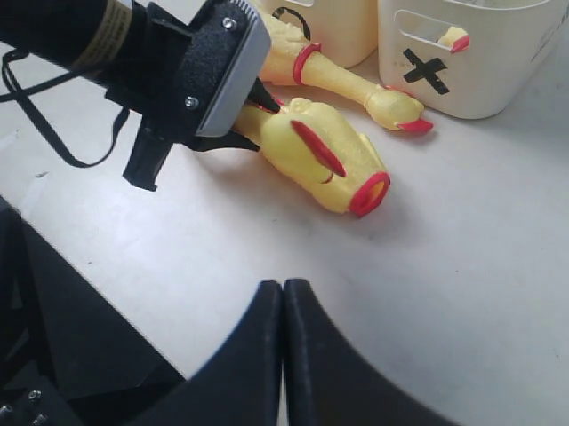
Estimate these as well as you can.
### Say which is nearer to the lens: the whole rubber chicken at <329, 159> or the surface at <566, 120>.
whole rubber chicken at <329, 159>

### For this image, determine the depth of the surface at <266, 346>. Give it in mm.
82

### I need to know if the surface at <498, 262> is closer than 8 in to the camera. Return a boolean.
false

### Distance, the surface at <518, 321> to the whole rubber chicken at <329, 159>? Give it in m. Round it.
0.20

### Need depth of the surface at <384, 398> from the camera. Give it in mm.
64

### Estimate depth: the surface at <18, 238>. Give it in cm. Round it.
50

